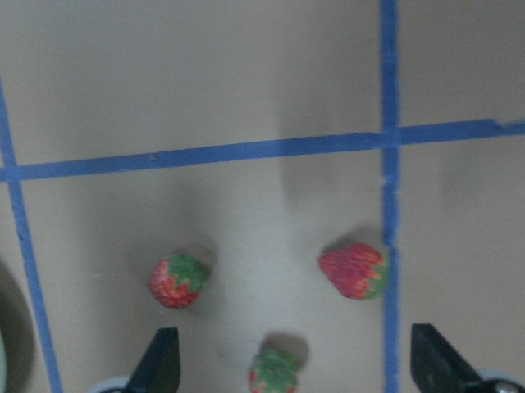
Prompt: Can you tell me how I should move the hand, sideways, vertically and forward or back, to get to the strawberries seen at (178, 281)? Reply in plain English.
Response: 2.4 inches left, 0.1 inches up and 2.3 inches forward to get there.

